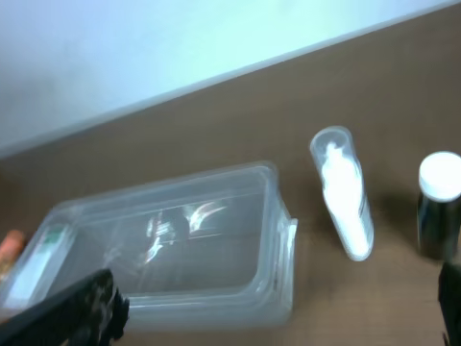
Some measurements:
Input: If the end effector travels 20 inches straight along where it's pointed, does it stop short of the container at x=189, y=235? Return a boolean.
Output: False
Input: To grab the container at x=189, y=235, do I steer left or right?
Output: From what I can see, left.
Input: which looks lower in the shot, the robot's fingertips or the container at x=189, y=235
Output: In the shot, the robot's fingertips appear lower than the container at x=189, y=235.
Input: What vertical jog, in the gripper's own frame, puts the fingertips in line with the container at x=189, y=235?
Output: It's 7.0 inches down.
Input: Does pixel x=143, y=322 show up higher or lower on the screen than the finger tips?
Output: Pixel x=143, y=322 is lower in the image.
